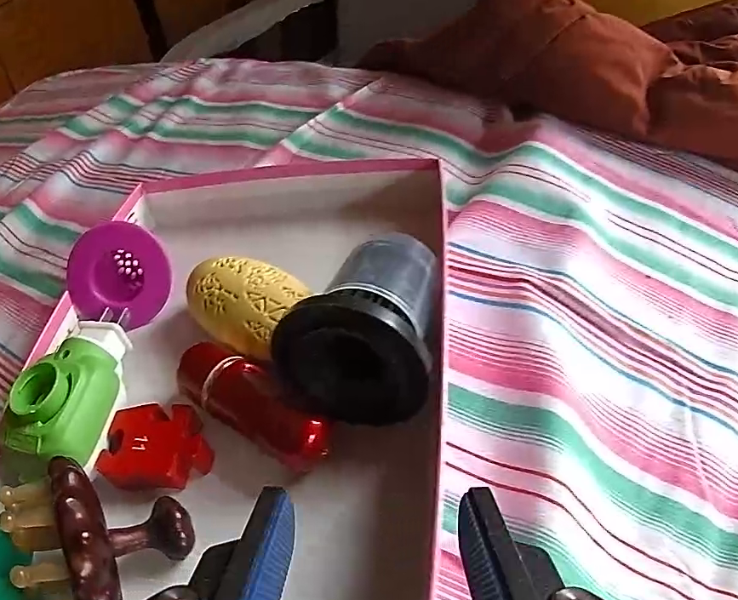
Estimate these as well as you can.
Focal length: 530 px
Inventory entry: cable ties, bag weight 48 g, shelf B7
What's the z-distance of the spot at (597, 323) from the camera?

0.224 meters.

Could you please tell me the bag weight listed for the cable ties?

48 g

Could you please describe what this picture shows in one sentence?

A gripper is positioned over a shallow white box with pink edges that holds an assortment of small colourful objects, including green, red, yellow, purple and black items.

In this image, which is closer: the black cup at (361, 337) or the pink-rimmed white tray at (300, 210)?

The black cup is closer.

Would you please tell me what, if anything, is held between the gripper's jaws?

Nothing; the jaws are open and empty

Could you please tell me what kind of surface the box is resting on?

A striped, multicoloured cloth

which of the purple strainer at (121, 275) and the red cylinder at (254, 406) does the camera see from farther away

the purple strainer

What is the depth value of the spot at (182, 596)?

The camera is 0.072 meters from the spot at (182, 596).

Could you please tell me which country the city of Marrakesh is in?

Marrakesh is in Morocco.

